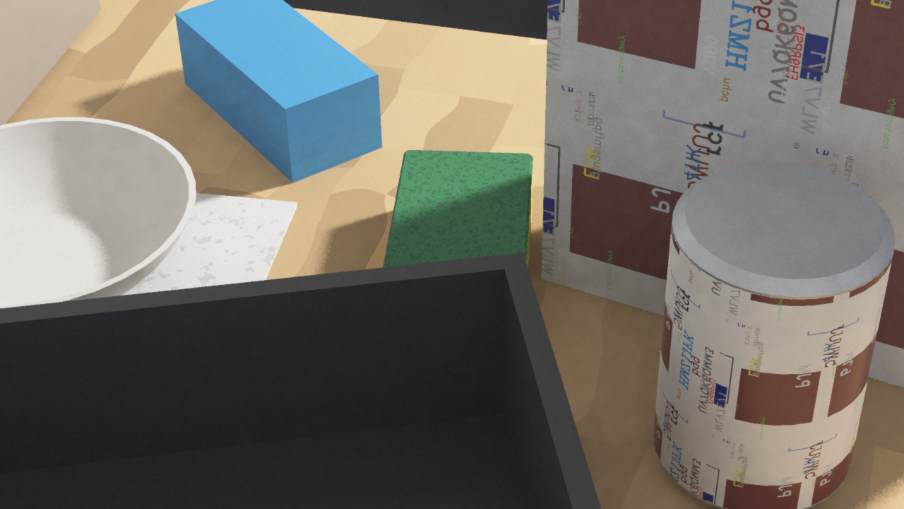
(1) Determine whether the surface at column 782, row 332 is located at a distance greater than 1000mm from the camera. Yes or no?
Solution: No
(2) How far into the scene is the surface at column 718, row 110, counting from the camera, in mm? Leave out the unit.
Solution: 577
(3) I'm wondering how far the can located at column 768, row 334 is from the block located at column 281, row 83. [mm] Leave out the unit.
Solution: 304
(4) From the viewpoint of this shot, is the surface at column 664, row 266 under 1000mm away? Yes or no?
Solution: Yes
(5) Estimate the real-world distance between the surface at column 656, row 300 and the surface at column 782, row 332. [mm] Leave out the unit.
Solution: 145
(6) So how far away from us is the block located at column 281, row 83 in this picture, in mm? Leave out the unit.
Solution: 721
